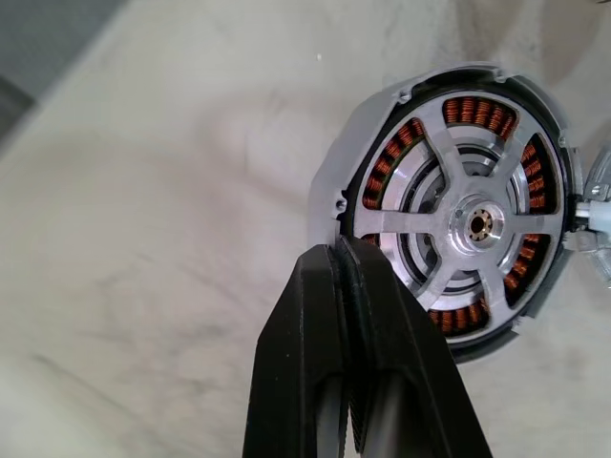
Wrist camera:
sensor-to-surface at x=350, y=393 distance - 6cm.
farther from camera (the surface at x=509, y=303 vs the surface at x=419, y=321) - The surface at x=509, y=303.
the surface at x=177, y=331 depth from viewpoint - 16cm.
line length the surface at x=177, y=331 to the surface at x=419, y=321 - 12cm.
